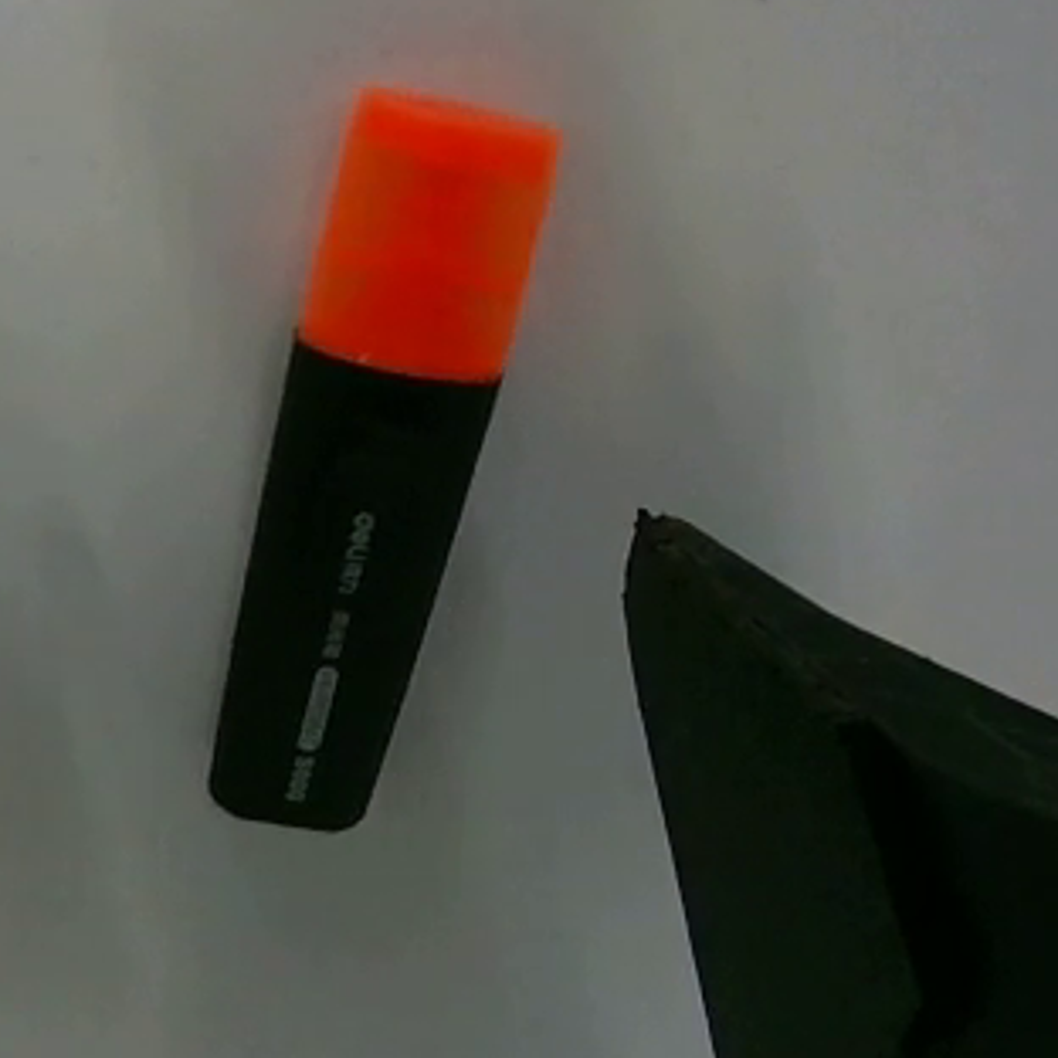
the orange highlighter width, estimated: 2.6 cm.
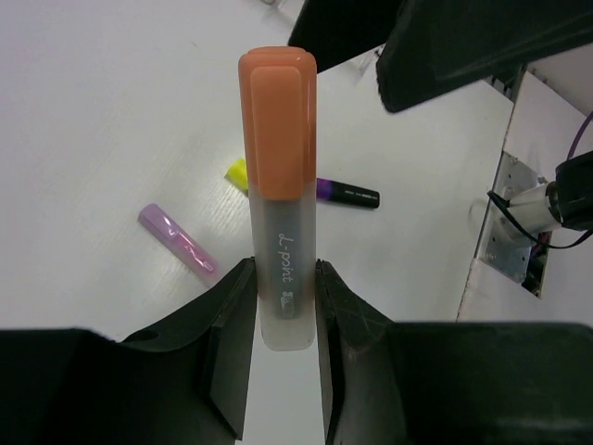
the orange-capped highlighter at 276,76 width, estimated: 2.1 cm.
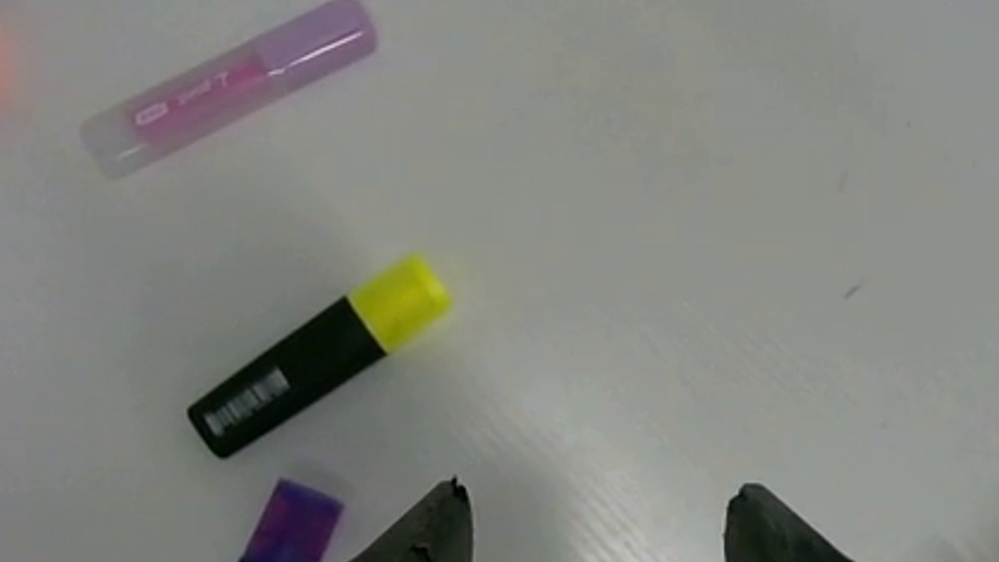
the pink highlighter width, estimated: 2.4 cm.
